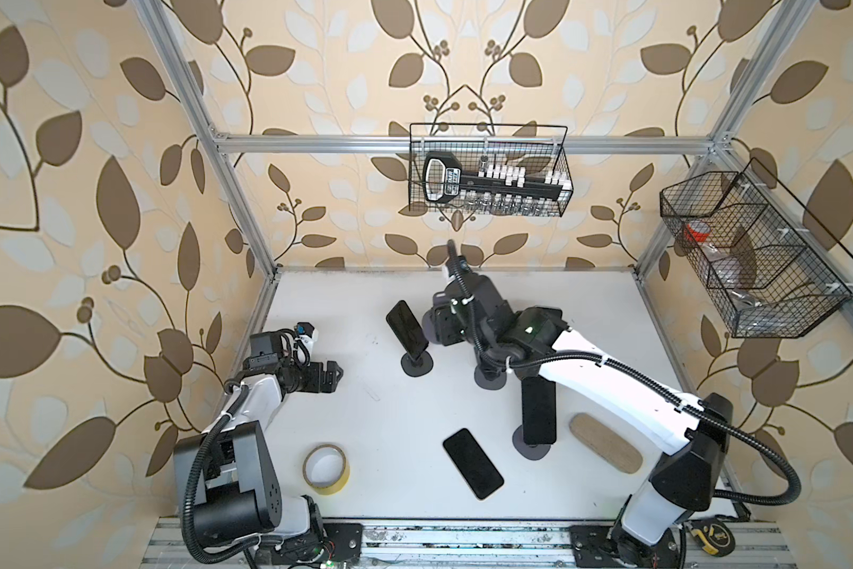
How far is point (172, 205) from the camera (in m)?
0.831
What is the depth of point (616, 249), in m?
1.195
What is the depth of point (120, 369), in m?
0.681
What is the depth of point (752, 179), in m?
0.815
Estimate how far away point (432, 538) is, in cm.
76.9
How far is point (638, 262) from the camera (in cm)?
123.8
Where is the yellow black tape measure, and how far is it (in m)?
(715, 539), 0.737 m
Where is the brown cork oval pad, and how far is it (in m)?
(592, 436), 0.854 m
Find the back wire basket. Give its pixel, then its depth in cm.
(506, 170), 82.5 cm
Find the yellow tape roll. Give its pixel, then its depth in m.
(328, 490), 0.826 m
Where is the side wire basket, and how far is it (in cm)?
(772, 272), 74.3 cm
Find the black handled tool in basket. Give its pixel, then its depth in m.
(445, 180), 0.858 m
